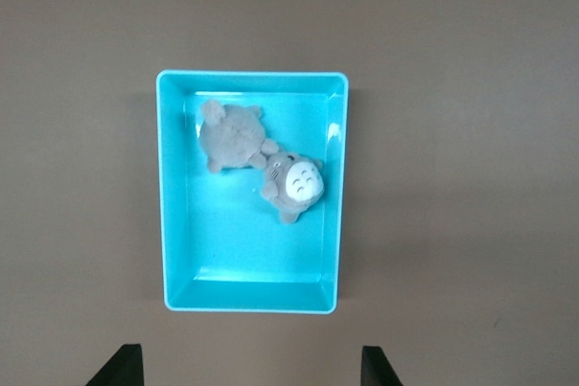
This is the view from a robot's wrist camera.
Relative to my fingertips, how far to the side is the grey plush toy at (232, 134)?

left: 49 millimeters

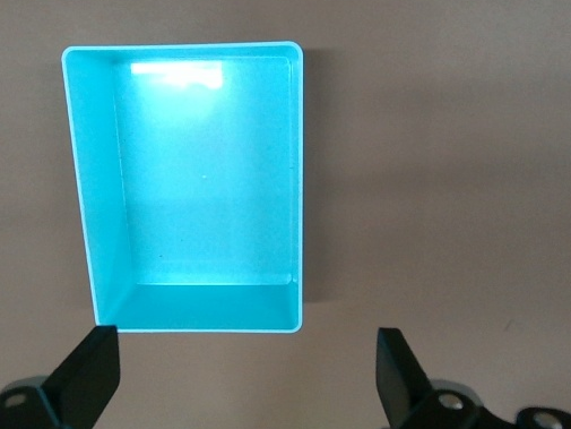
Relative to my fingertips, how far to the side is the blue container at (187, 130)?

left: 101 millimeters

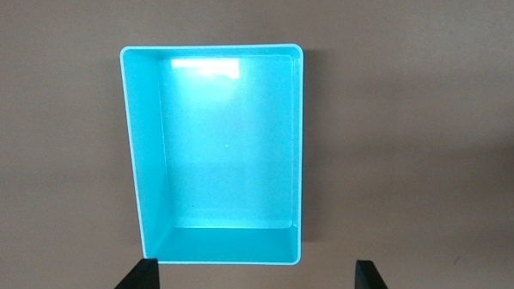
Relative to my fingertips, how far to the side is the blue container at (215, 111)?

left: 94 millimeters

